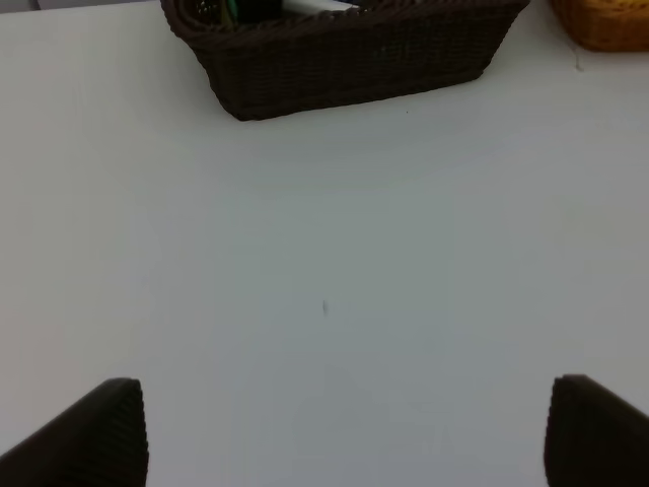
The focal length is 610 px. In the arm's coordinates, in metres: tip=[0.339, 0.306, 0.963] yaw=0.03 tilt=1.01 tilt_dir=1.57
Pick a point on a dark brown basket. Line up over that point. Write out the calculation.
Dark brown basket: at (392, 48)
Where the gripper would land: below the picture
Offset right in the picture ≈ 0.059 m
Offset up in the picture ≈ 0.362 m
Picture right, in the arm's axes = (cos(yaw), sin(yaw)) = (cos(0.03), sin(0.03)) = (1.000, 0.030)
Picture up, in the arm's axes = (-sin(yaw), cos(yaw)) = (-0.030, 1.000)
Move = offset right · picture right + offset up · picture up = 0.059 · (1.000, 0.030) + 0.362 · (-0.030, 1.000) = (0.048, 0.364) m
New position = tip + move = (0.339, 0.306) + (0.048, 0.364) = (0.387, 0.670) m
Distance to move = √(0.048² + 0.364²) = 0.367 m
Lined up before moving (within 0.02 m)? 0.367 ≥ 0.02, so no
